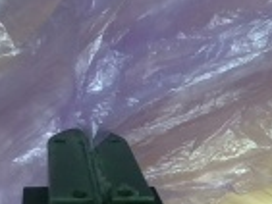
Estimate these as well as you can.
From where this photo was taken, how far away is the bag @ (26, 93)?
It's 5.3 inches away.
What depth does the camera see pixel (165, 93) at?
Somewhere near 5.3 inches.
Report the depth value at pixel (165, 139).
Roughly 5.0 inches from the viewpoint.
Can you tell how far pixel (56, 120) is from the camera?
It's about 5.0 inches away.
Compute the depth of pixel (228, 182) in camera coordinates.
I'd estimate 4.9 inches.
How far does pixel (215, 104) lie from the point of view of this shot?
About 5.5 inches.
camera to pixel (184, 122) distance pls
The camera is 5.2 inches from pixel (184, 122).
